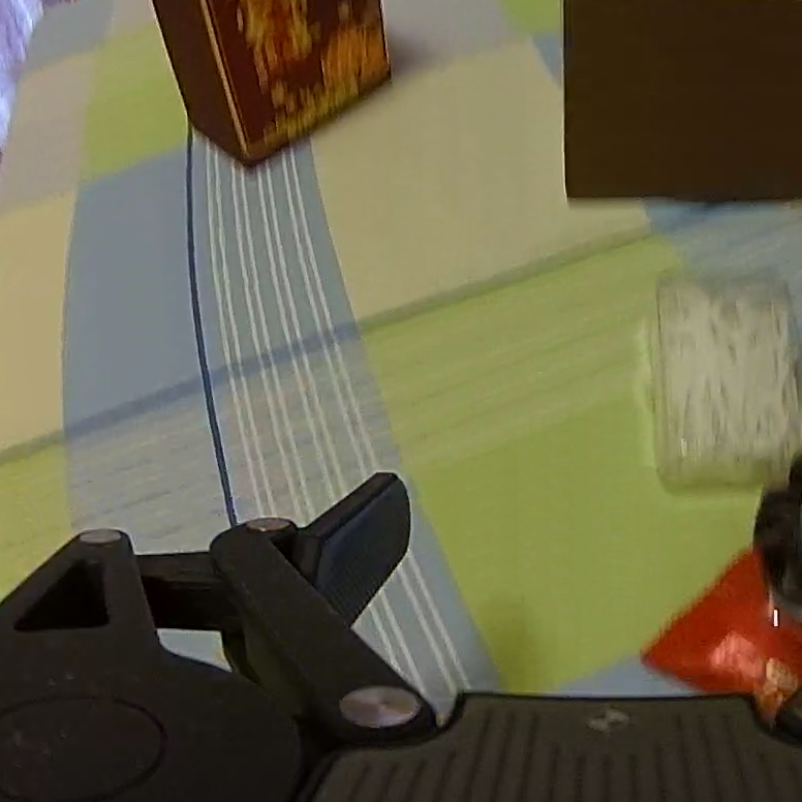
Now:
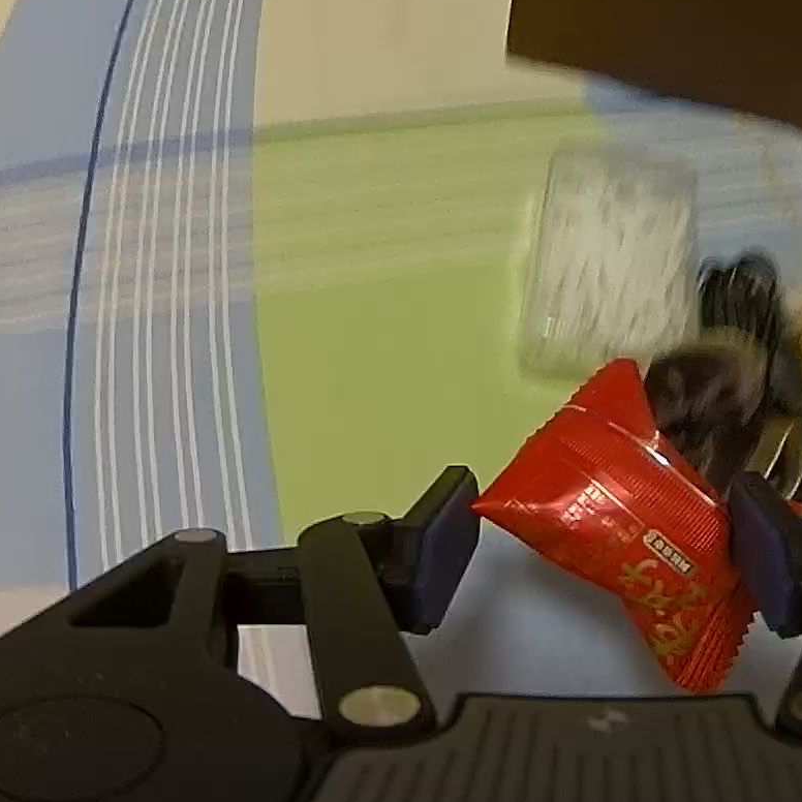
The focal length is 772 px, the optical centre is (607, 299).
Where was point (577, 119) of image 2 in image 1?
[649, 244]
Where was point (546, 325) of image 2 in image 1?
[681, 445]
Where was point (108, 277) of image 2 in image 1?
[260, 490]
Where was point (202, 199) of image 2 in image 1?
[329, 399]
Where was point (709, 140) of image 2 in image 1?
[770, 234]
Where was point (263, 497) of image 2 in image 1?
[474, 657]
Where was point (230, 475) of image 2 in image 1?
[438, 645]
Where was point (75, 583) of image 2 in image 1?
hidden
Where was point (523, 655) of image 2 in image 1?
hidden
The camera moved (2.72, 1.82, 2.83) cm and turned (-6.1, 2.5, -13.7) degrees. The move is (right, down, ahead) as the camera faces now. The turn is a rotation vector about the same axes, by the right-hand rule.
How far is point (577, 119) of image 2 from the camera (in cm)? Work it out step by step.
In image 1: (649, 244)
Lens distortion: small
Without the rotation = (649, 244) rotated by (6.1, -2.5, 13.7) degrees = (638, 169)
Parallax in x = 638 - 577 = 61 px
Pixels from centre = 638 - 607 = 31 px
Depth = (focal length · move right - pixels from centre · move ahead) / parallax = (772 · 2.72 - 31 · 2.83) / 61 = (2099.84 - 87.73) / 61 = 2012.11 / 61 = 33.0 cm
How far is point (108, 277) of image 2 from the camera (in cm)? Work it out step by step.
In image 1: (260, 490)
Lens distortion: too large to triangulate
Depth ≈ 24.0 cm
